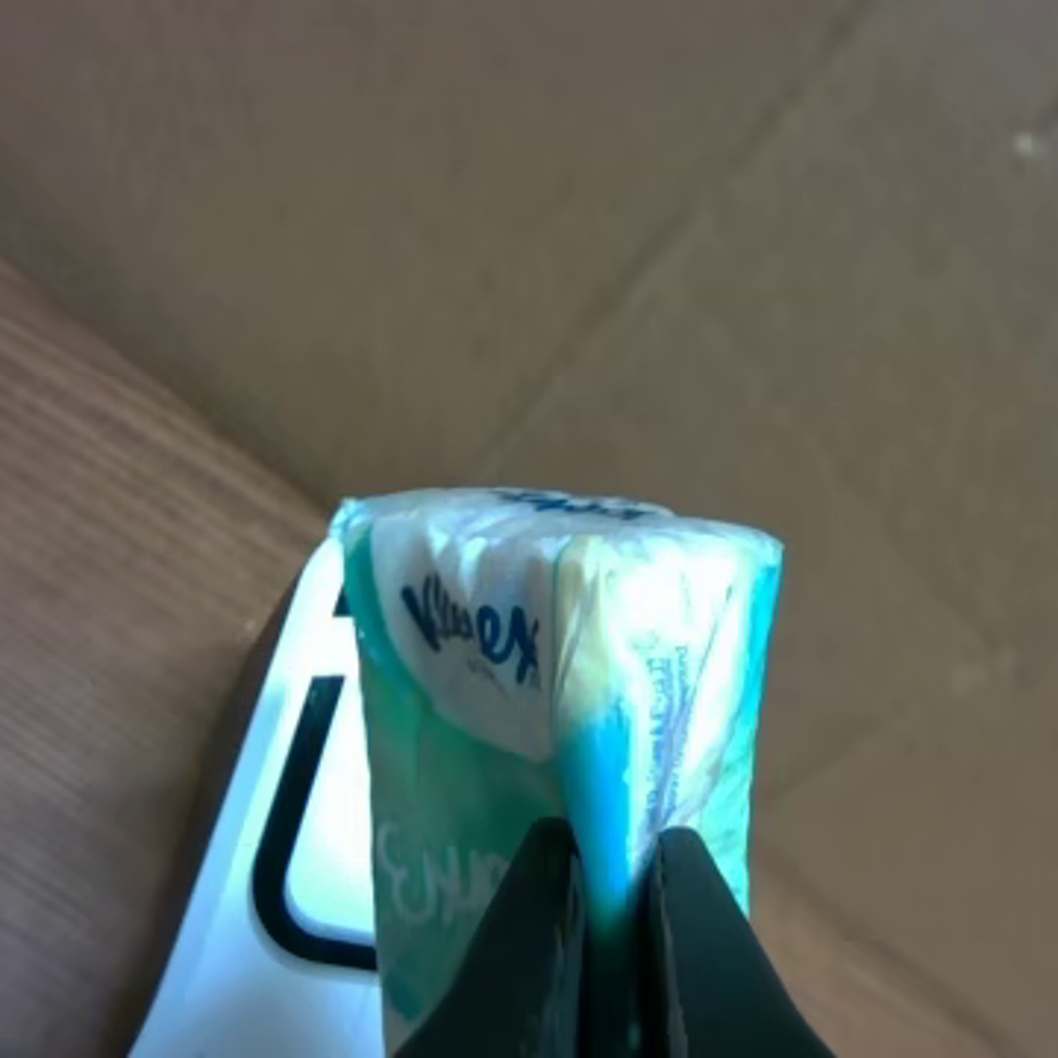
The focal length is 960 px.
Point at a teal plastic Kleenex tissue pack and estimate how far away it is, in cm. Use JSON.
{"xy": [559, 612], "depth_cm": 8.6}
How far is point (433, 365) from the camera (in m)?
0.278
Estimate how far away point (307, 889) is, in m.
0.174
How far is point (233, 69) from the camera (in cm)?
25.1
